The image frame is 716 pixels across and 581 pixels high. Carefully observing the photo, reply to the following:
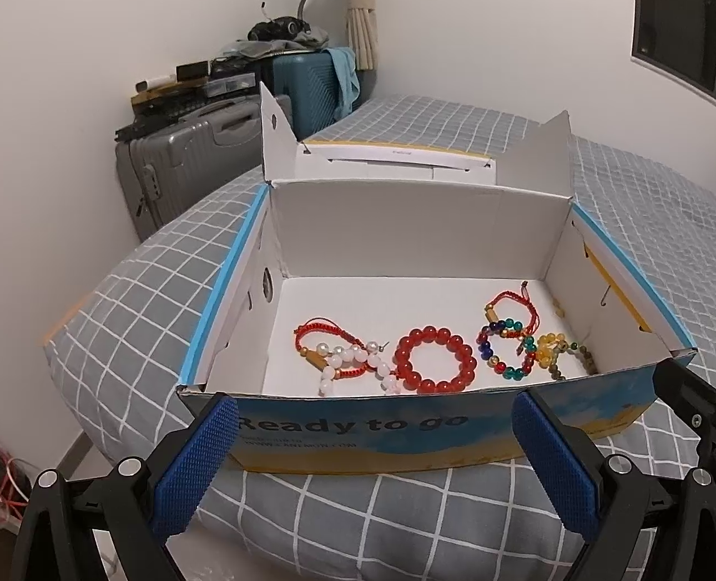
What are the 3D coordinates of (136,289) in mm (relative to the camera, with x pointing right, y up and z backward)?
(-272, 3, -355)

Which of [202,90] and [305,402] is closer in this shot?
[305,402]

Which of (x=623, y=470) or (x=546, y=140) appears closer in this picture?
(x=623, y=470)

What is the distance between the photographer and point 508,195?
1.054ft

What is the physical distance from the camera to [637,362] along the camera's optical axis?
0.714 feet

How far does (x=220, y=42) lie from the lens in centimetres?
77.5

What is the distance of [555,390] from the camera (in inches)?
6.07

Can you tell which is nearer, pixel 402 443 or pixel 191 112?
pixel 402 443

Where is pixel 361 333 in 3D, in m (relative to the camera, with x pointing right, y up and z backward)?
(0.003, -0.041, -0.325)

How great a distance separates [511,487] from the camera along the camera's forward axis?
200 millimetres

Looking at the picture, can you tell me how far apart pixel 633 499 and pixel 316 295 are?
33.8cm

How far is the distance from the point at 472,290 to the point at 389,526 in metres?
0.266

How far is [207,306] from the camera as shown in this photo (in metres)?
0.185

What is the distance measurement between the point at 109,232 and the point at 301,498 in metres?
0.830

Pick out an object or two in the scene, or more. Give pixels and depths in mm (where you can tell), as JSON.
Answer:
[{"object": "multicoloured bead bracelet", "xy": [507, 347]}, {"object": "red bead bracelet", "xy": [435, 361]}, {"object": "yellow bead bracelet", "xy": [554, 352]}, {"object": "open cardboard box", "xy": [432, 427], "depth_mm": 168}]

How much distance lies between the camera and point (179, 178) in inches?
23.61

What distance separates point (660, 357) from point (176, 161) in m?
0.783

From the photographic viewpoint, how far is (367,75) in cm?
118.2
